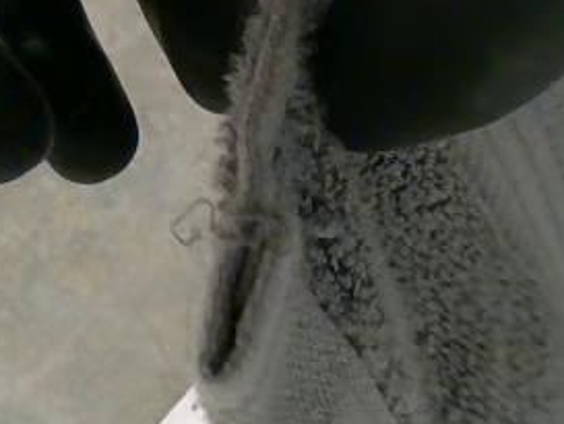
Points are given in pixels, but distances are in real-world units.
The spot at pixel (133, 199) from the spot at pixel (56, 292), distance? 11 cm
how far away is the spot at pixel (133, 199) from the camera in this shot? 74 cm
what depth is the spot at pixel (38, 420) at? 73 cm
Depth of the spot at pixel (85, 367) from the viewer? 74 cm
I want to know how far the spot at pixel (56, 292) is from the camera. 72 cm
